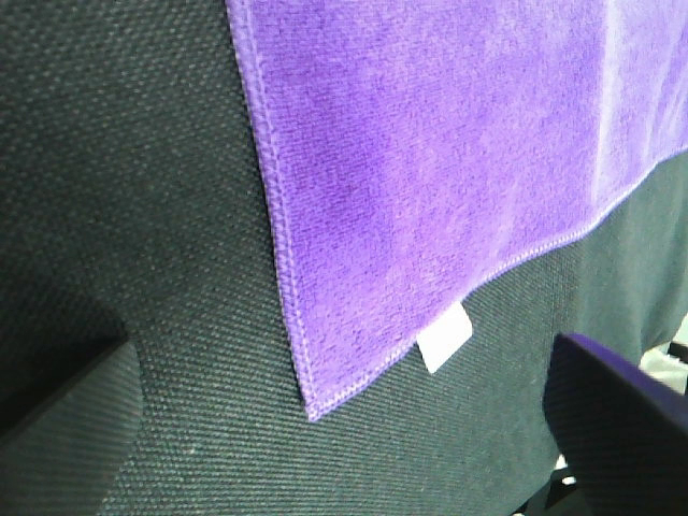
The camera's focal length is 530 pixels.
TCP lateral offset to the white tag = 0.040 meters to the right
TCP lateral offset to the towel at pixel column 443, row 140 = 0.033 meters to the right
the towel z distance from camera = 0.168 meters
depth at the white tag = 0.201 meters
